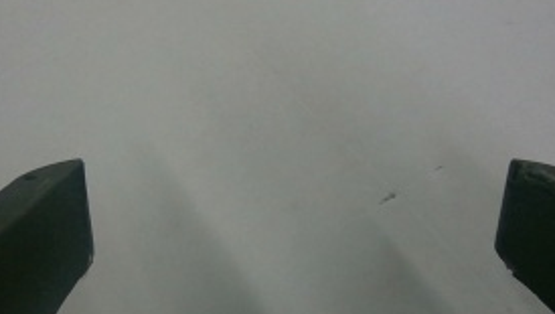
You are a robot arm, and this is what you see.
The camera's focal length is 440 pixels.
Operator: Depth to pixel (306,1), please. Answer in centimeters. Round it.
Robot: 17
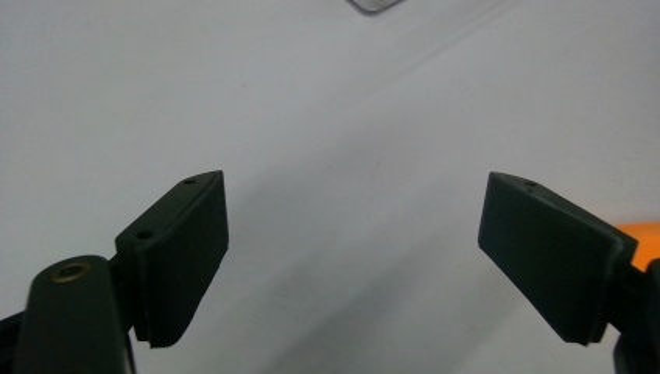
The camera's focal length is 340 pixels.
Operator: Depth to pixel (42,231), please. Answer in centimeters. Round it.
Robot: 14
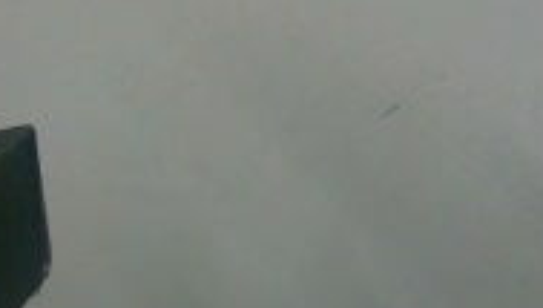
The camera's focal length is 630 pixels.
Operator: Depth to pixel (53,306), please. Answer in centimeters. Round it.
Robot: 15
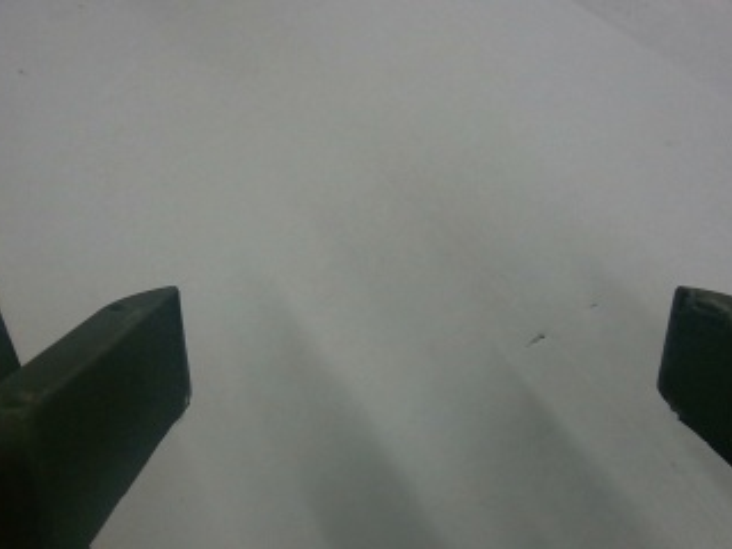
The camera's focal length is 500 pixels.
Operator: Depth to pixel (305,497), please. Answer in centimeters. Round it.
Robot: 12
